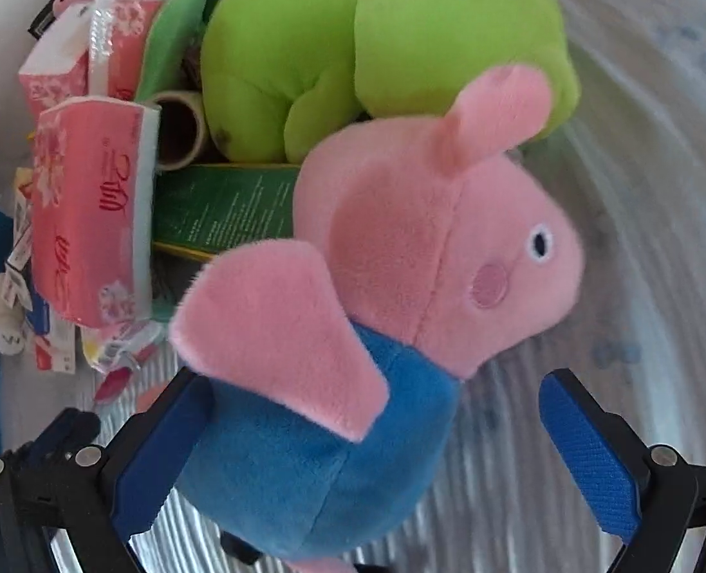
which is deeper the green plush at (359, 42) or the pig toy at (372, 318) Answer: the green plush
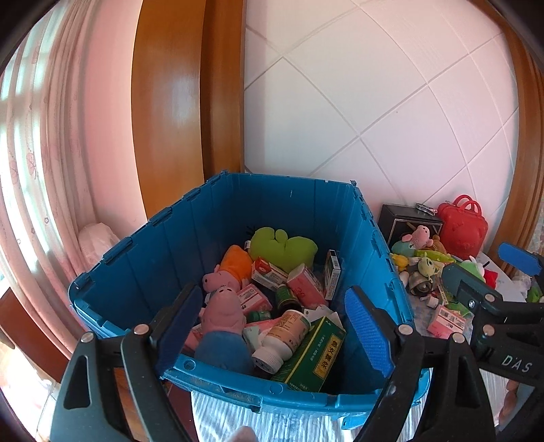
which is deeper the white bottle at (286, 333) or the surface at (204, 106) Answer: the surface at (204, 106)
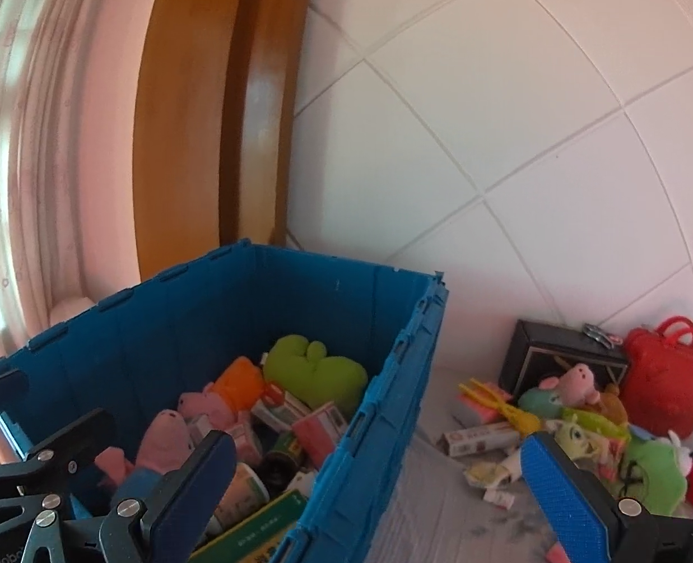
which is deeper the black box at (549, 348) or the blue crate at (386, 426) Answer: the black box
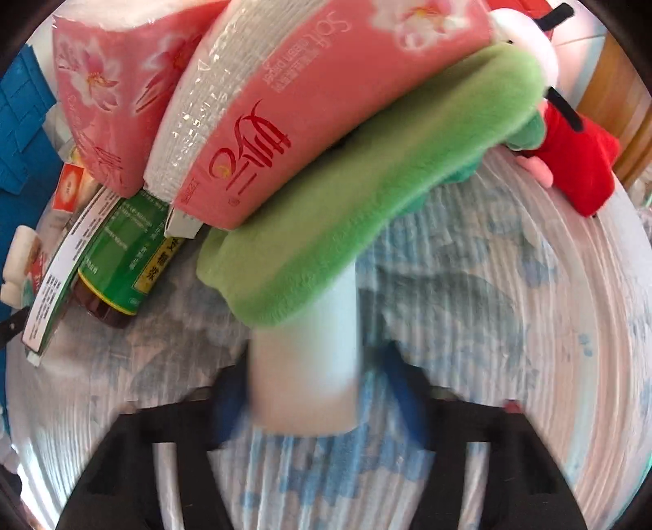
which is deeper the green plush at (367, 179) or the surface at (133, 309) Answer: the surface at (133, 309)
